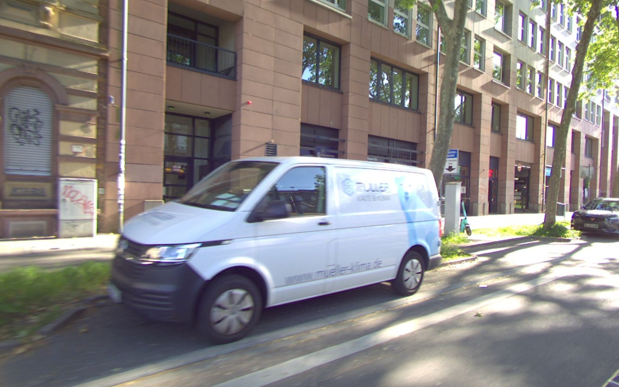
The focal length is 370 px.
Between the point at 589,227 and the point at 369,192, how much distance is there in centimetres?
1368

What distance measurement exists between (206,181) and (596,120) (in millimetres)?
44108

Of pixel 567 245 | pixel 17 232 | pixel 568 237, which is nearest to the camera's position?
pixel 17 232

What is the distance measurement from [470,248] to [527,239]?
11.2 feet

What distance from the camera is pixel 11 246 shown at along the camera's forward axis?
796cm

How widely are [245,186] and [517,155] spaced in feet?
87.9

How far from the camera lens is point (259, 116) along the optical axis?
518 inches

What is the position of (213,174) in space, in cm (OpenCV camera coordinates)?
(-124, -24, 489)

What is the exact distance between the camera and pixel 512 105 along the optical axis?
24943 millimetres

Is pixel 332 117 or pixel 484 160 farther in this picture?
pixel 484 160

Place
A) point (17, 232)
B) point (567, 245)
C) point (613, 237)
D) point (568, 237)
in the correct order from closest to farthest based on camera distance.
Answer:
point (17, 232)
point (567, 245)
point (568, 237)
point (613, 237)

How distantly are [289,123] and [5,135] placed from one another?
8191 mm

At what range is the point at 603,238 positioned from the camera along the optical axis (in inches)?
523

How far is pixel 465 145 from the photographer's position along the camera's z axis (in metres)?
22.2

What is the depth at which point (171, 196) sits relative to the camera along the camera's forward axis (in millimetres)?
4941

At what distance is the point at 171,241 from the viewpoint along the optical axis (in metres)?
3.56

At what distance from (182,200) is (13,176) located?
7.38 meters

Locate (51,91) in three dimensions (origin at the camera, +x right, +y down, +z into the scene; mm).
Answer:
(-6517, -2467, 9644)

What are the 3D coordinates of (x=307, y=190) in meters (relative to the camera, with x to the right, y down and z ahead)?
(-0.02, -0.04, 4.86)

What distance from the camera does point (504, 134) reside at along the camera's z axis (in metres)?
25.2

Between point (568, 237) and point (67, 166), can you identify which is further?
point (568, 237)

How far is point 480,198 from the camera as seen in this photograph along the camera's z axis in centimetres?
2380
